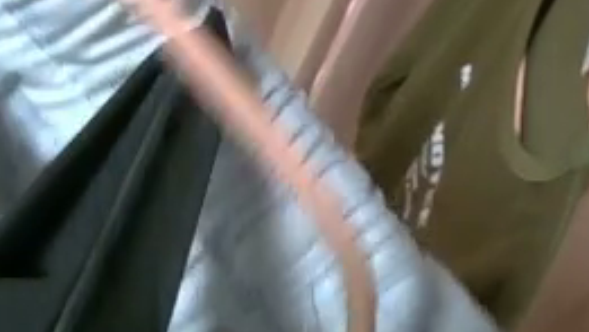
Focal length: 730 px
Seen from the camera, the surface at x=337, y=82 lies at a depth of 38.9 inches.
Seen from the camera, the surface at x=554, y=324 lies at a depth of 37.4 inches.
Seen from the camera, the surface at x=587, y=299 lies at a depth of 34.3 inches.
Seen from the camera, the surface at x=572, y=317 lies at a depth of 36.0 inches.
